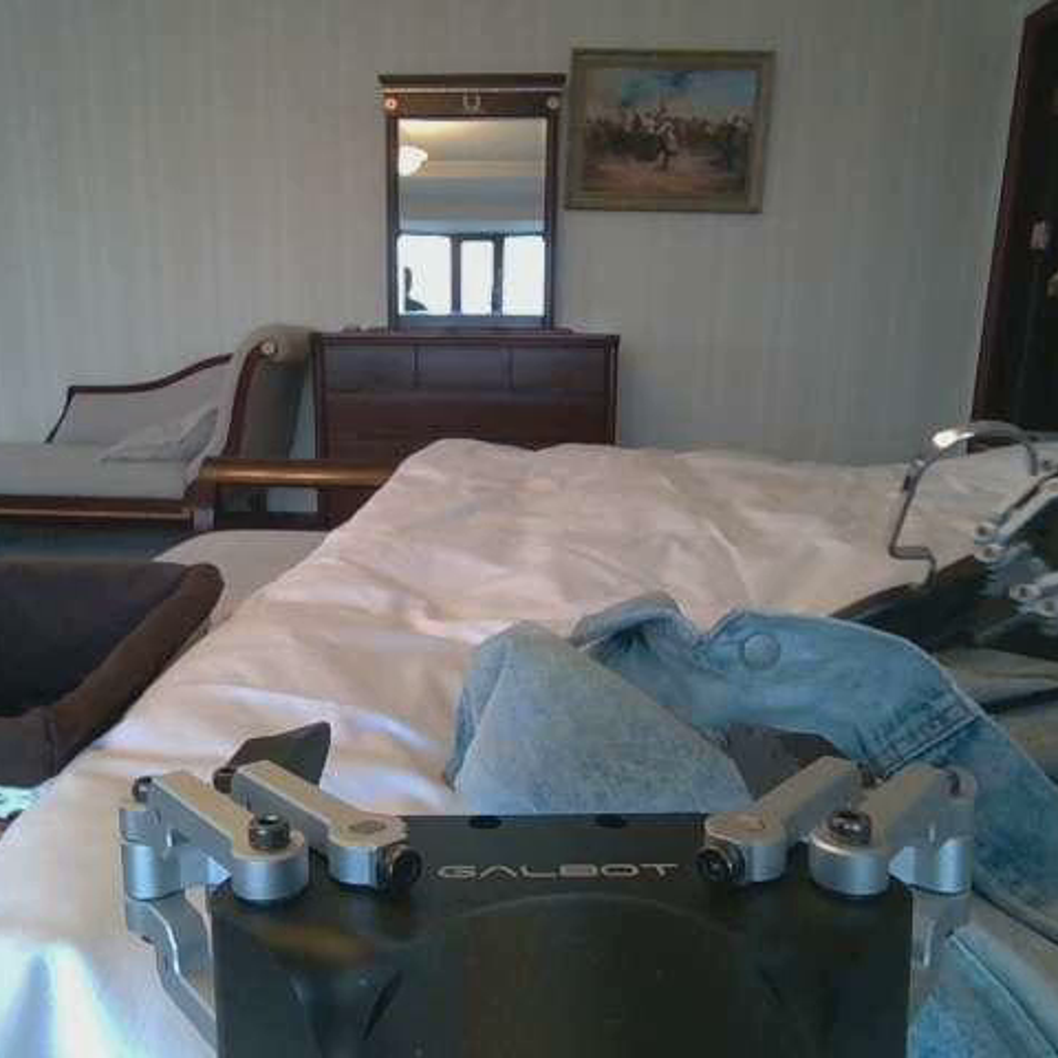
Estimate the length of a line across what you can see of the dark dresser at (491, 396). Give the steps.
True span ≈ 112.7 cm
Endpoints: (316, 396), (616, 396)
Apparent span = 616 − 316 = 300 px
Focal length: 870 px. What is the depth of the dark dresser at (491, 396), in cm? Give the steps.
Depth = focal length × true span ÷ apparent span = 870 × 112.7 ÷ 300 = 326.8 cm
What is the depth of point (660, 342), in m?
3.663
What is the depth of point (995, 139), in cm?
343.9
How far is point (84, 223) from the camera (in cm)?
362.1
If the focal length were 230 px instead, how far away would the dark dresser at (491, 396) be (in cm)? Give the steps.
Depth = focal length × true span ÷ apparent span = 230 × 112.7 ÷ 300 = 86.4 cm
